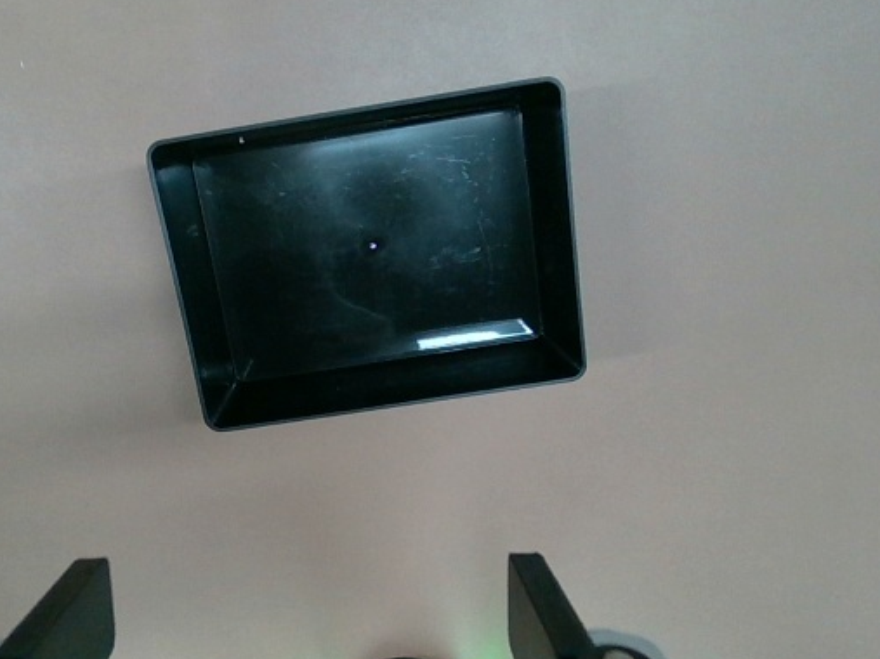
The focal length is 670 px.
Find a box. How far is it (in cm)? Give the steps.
Position in the image: (571, 217)
Endpoints: (176, 285), (573, 227)
Size in pixels = √((573 - 176)² + (285 - 227)²) = 401 px
True size ≈ 33.2 cm
Depth = focal length × true size / size in pixels = 670 × 33.2 / 401 = 55.5 cm
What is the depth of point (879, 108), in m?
0.590
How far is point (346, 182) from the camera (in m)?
0.606
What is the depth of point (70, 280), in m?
0.643
